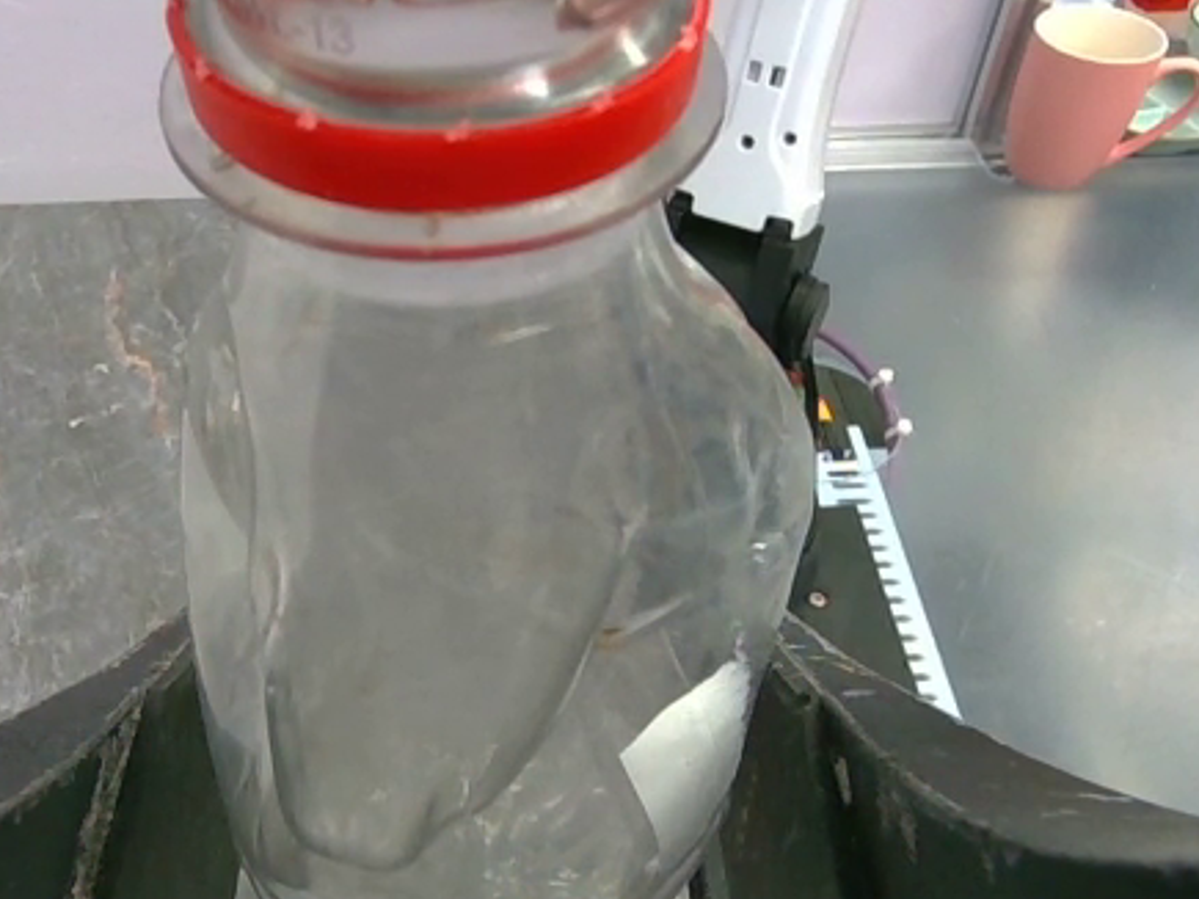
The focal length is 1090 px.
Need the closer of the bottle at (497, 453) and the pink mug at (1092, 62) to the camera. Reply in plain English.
The bottle is closer to the camera.
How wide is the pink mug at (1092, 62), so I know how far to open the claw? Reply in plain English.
Around 0.118 metres across.
